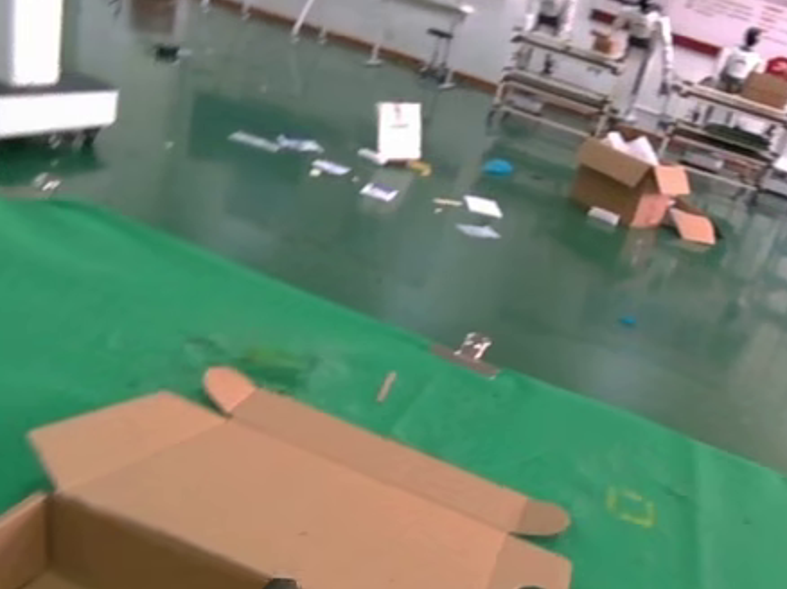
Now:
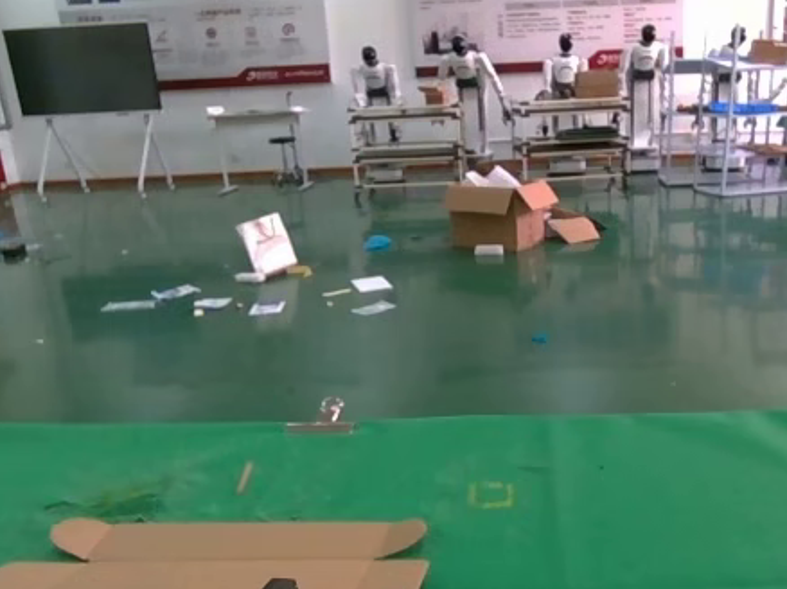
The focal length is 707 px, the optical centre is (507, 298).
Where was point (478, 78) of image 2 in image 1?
[651, 41]
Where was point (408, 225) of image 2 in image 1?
[530, 160]
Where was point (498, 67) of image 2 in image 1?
[674, 37]
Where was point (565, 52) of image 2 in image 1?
[746, 47]
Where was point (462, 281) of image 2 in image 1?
[565, 235]
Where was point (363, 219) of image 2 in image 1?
[488, 139]
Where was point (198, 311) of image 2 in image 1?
[315, 171]
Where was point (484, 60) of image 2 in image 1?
[664, 25]
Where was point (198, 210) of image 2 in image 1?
[340, 73]
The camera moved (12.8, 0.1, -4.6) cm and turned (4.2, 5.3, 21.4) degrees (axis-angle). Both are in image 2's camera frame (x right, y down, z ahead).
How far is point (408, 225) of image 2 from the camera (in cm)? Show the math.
Match in image 1: (530, 160)
Lens distortion: small
Corrected for the turn = (530, 160) rotated by (-4.2, -5.3, -21.4) degrees = (424, 225)
Disparity in x = 424 − 408 = 16 px
Pixels from centre = 424 − 507 = -83 px
Depth = (focal length × move right − pixels from centre × move ahead) ÷ disparity = (707 × 12.8 − (-83) × (-4.6)) ÷ 16 = (9049.6 − 381.8) ÷ 16 = 8667.8 ÷ 16 = 541.7 cm
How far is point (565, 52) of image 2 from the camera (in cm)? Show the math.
Match in image 1: (746, 47)
Lens distortion: small
Corrected for the turn = (746, 47) rotated by (-4.2, -5.3, -21.4) degrees = (579, 53)
Disparity in x = 579 − 565 = 14 px
Pixels from centre = 579 − 507 = 72 px
Depth = (focal length × move right − pixels from centre × move ahead) ÷ disparity = (707 × 12.8 − 72 × (-4.6)) ÷ 14 = (9049.6 − (-331.2)) ÷ 14 = 9380.8 ÷ 14 = 670.1 cm
